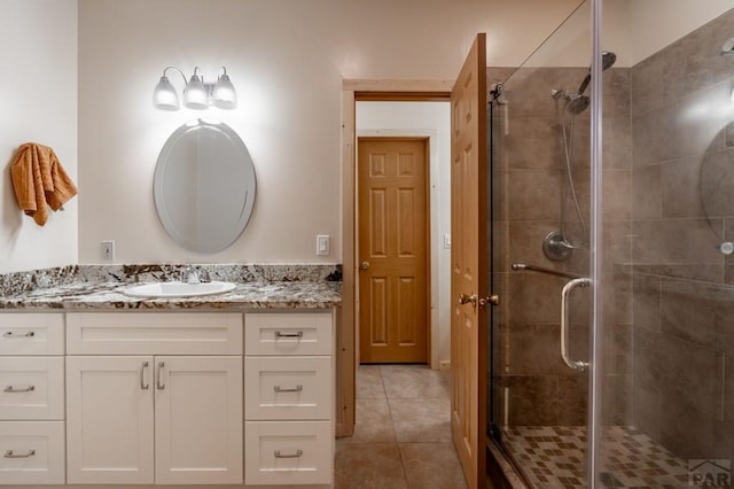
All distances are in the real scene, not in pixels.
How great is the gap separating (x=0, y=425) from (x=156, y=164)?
1402 mm

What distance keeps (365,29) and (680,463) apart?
8.28ft

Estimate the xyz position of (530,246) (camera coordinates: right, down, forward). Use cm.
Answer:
(79, 1, 207)

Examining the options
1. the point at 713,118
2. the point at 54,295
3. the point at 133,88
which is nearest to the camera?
the point at 713,118

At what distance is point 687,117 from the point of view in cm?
163

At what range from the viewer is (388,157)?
372 cm

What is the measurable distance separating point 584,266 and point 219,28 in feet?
7.40

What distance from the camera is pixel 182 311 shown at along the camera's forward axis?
70.2 inches

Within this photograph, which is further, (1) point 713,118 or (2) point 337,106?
(2) point 337,106

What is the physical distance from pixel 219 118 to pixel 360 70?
0.85 m

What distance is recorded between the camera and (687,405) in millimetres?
1659

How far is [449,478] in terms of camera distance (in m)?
2.05

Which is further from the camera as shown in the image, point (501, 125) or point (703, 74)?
point (501, 125)

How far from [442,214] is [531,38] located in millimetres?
1513

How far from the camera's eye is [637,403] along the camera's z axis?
173 cm

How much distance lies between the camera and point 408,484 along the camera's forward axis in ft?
6.56

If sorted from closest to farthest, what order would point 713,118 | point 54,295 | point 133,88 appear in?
1. point 713,118
2. point 54,295
3. point 133,88

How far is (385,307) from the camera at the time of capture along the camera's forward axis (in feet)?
12.5

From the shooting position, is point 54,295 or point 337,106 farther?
point 337,106

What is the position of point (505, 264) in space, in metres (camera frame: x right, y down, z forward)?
(0.70, 0.10, 2.17)

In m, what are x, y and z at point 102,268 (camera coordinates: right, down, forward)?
(-1.50, 0.13, 2.41)

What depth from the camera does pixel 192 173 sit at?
2.43 meters

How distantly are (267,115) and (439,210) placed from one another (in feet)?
5.67
